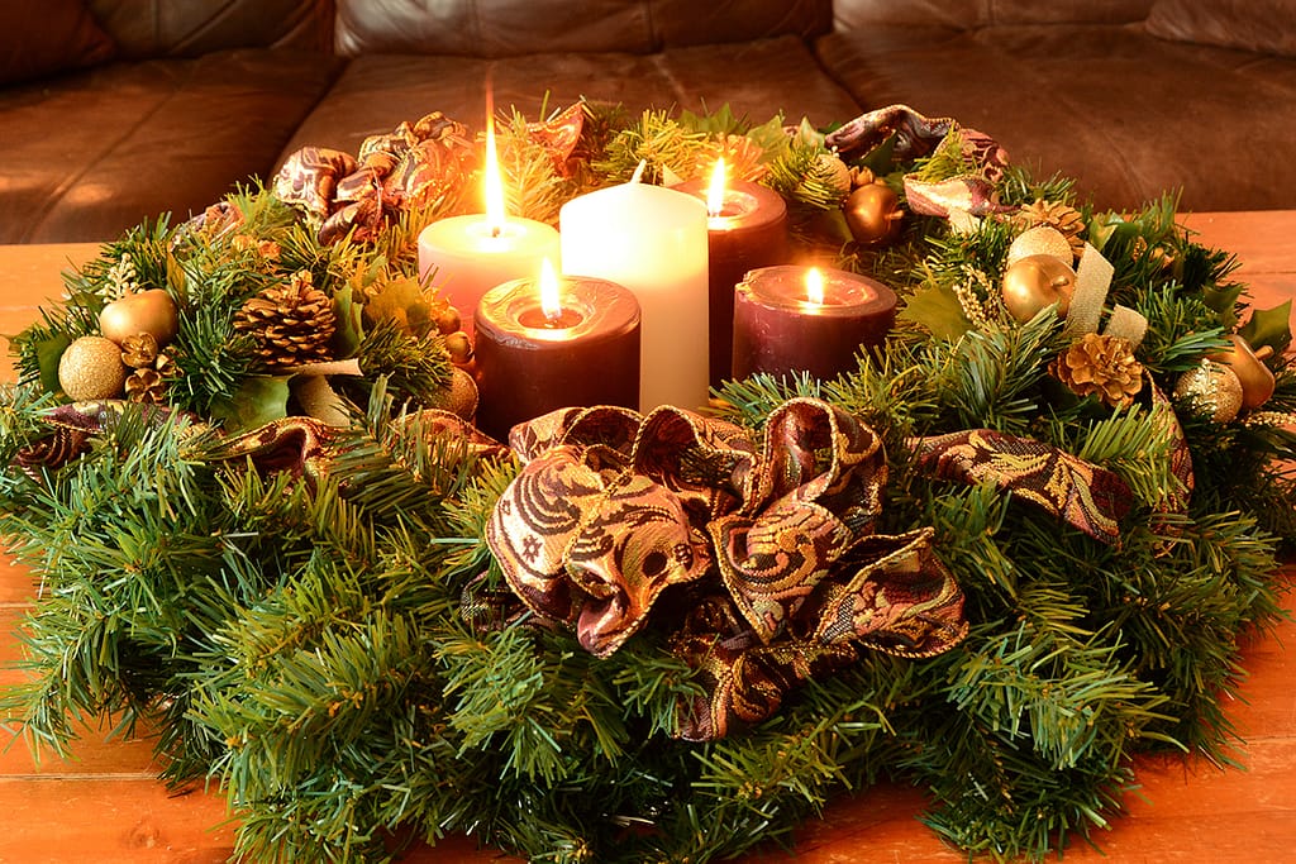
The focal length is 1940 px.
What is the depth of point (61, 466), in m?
0.92
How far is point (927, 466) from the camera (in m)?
0.83
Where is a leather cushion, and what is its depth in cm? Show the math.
Location: (568, 84)
Edges: (308, 118), (835, 84)
Size in pixels = √((835 − 308)² + (118 − 84)²) = 528 px
Actual size ≈ 55.7 cm
Distance = focal length × actual size ÷ size in pixels = 1940 × 55.7 ÷ 528 = 204.7 cm
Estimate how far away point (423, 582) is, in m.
0.82
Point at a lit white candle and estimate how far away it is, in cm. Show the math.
Location: (654, 277)
Edges: (615, 186), (699, 404)
Size in pixels = √((699 − 615)² + (404 − 186)²) = 234 px
Actual size ≈ 11.9 cm
Distance = focal length × actual size ÷ size in pixels = 1940 × 11.9 ÷ 234 = 98.7 cm
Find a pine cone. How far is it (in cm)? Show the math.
Location: (289, 323)
Edges: (234, 328), (336, 318)
Size in pixels = √((336 − 234)² + (328 − 318)²) = 102 px
Actual size ≈ 4.7 cm
Distance = focal length × actual size ÷ size in pixels = 1940 × 4.7 ÷ 102 = 89.4 cm
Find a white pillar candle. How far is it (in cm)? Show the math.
Location: (484, 242)
Edges: (463, 328), (491, 100)
Size in pixels = √((491 − 463)² + (328 − 100)²) = 230 px
Actual size ≈ 12.3 cm
Distance = focal length × actual size ÷ size in pixels = 1940 × 12.3 ÷ 230 = 103.7 cm
